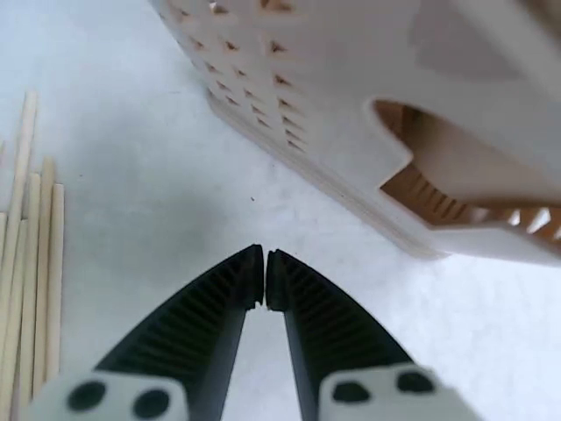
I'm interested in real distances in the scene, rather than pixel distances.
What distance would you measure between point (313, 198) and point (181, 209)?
65 millimetres

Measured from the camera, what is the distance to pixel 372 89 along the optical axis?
0.070 meters

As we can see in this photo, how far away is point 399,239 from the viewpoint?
0.600 ft

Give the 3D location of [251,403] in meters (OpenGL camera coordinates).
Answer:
(-0.011, -0.091, -0.183)

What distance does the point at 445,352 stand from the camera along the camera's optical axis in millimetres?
179

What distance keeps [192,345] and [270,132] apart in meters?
0.102

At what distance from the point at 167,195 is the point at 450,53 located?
0.550 feet

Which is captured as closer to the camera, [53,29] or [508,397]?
[508,397]

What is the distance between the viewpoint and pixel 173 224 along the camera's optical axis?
0.195m

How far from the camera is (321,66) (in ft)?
0.248

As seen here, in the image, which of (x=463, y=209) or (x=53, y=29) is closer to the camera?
(x=463, y=209)

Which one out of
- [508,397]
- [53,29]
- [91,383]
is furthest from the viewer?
[53,29]

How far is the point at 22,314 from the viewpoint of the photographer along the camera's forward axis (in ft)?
0.640

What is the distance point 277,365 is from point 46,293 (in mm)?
117

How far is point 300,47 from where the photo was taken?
7.5cm

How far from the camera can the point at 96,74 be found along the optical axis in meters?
0.208

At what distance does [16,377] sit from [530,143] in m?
0.229

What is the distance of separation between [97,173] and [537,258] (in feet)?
0.617

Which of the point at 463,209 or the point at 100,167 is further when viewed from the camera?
the point at 100,167

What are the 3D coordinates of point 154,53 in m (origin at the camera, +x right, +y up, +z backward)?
(-0.063, 0.078, -0.207)

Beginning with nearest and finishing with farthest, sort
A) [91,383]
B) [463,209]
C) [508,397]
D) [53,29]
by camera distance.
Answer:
1. [91,383]
2. [463,209]
3. [508,397]
4. [53,29]

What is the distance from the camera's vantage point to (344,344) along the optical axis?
0.295 feet

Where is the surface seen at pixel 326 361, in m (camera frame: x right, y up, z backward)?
(0.011, -0.033, -0.085)
